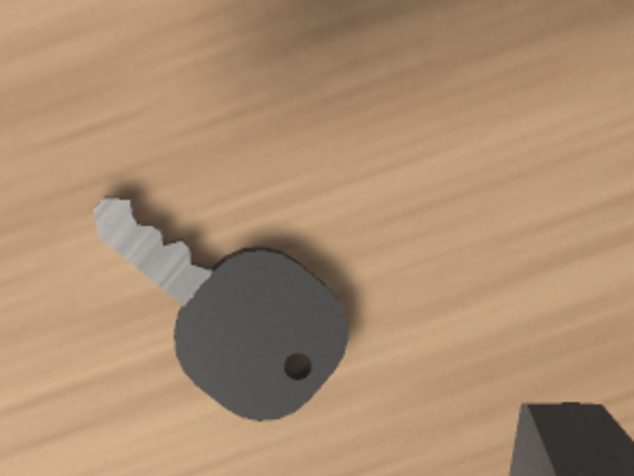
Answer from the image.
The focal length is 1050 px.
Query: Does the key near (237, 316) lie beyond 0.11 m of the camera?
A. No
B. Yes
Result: B
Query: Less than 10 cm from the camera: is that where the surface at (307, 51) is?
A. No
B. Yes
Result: A
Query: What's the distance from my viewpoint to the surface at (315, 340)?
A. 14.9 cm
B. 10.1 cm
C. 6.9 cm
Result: A
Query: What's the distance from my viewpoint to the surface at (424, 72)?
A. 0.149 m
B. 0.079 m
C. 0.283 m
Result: A
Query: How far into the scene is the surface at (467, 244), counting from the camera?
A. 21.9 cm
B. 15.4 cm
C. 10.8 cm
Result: B
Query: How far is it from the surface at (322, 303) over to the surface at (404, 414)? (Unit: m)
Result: 0.022 m
